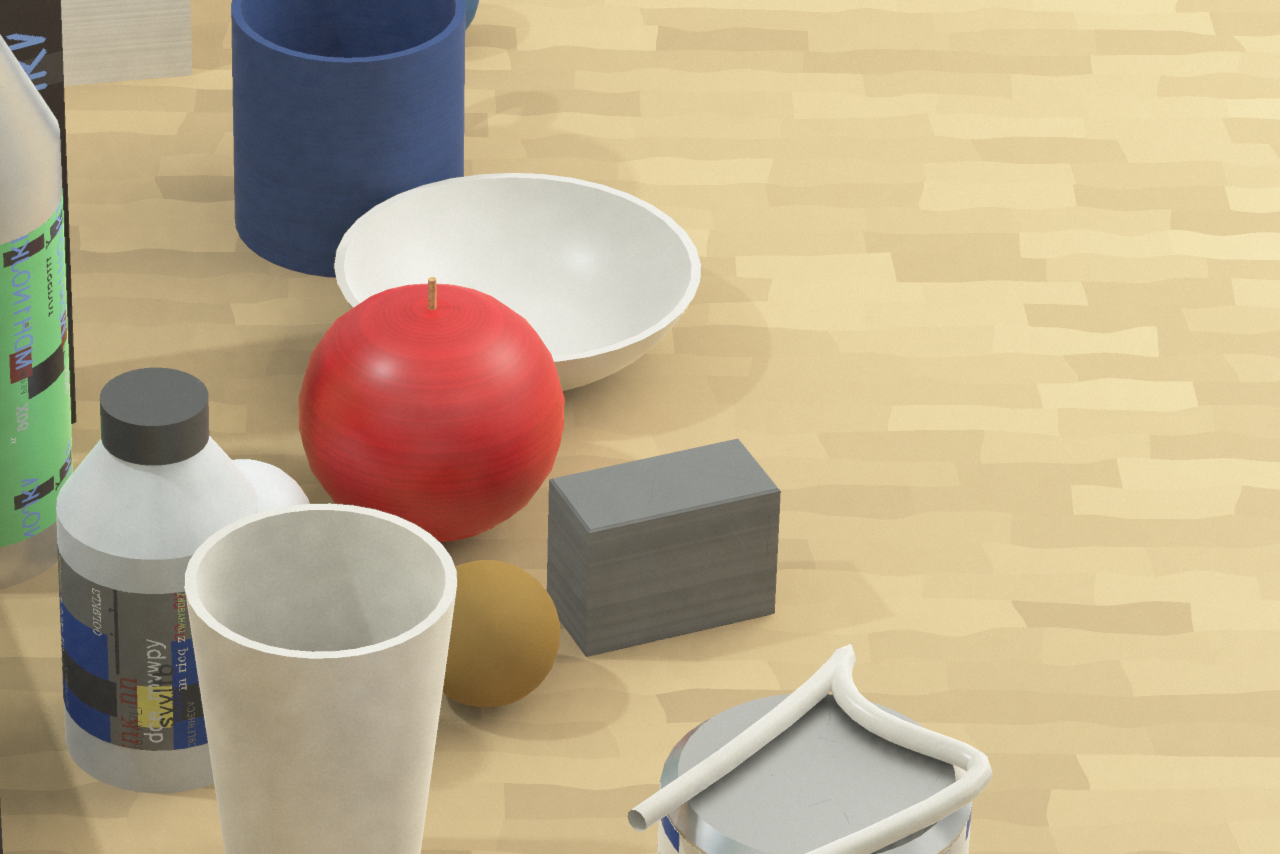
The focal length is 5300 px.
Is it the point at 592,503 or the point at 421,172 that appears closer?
the point at 592,503

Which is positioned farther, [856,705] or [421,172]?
[421,172]

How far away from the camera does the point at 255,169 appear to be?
1735 mm

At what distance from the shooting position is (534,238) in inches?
68.43

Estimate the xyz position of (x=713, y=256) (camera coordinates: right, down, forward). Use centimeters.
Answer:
(2.4, -5.7, 176.0)

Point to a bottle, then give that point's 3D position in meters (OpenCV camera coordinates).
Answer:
[140, 581], at (-0.138, 0.043, 1.465)

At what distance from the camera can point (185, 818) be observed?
1495 mm

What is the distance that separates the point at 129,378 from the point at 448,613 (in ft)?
0.425

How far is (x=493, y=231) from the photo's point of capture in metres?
1.738

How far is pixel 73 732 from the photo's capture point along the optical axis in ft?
4.953

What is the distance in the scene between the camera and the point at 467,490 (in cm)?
157.6

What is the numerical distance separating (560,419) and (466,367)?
0.041 metres

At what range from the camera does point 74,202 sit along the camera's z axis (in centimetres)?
177.8

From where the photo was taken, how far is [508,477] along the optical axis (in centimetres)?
158.1

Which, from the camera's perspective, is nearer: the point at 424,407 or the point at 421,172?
the point at 424,407

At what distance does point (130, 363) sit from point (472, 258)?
0.120m

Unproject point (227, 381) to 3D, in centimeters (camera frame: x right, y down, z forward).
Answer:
(-13.1, -1.4, 168.7)

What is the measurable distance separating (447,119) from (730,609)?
236 mm

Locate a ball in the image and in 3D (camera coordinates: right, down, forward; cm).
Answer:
(499, 635), at (-4.0, 6.0, 151.6)
